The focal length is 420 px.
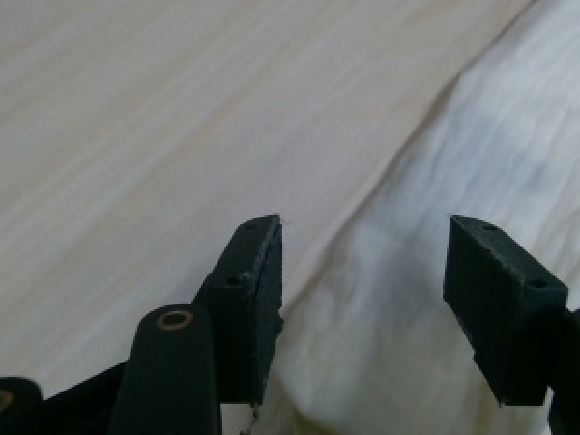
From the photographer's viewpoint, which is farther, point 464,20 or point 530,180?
point 464,20

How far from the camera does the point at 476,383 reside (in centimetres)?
9.6

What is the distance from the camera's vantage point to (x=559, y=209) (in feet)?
0.45

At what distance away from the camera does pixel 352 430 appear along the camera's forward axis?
0.370 ft

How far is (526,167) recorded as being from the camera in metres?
0.14

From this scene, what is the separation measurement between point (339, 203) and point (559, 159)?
84 millimetres

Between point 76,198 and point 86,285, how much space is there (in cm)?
3.1

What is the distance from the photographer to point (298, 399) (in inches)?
4.57

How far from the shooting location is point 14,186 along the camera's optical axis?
149 millimetres

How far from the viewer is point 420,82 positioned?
0.16 metres

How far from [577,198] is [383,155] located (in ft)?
0.23

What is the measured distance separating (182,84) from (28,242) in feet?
0.25

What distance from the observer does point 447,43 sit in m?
0.17

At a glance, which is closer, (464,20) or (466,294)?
(466,294)

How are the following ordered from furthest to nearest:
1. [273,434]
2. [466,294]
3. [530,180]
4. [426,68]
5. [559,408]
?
[426,68]
[530,180]
[273,434]
[466,294]
[559,408]

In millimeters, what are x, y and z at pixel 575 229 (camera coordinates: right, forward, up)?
(97, 134, -4)

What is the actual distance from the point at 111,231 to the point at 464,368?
0.373 ft

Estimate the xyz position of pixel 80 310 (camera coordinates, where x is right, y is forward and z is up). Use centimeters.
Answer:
(-6.3, 13.2, -2.8)

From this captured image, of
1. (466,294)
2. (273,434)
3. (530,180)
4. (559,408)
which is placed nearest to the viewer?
(559,408)

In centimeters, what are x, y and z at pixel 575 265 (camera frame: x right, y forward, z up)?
(9.4, 12.9, -1.6)

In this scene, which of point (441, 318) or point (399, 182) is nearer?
point (441, 318)

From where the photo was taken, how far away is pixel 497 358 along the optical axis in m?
0.07
